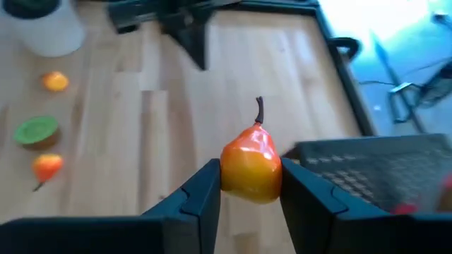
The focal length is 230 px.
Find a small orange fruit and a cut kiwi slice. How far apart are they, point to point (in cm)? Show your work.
Small orange fruit: at (55, 81), depth ≈ 35.8 cm
Cut kiwi slice: at (37, 134), depth ≈ 30.8 cm
Difference across the image ≈ 8.3 cm
Depth difference = 35.8 - 30.8 = 5.0 cm
Total distance = sqrt(difference across the image^2 + depth difference^2) = sqrt(8.3^2 + 5.0^2) = 9.7 cm
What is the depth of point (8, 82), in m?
0.364
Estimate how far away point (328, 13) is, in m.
0.573
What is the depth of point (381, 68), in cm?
177.9
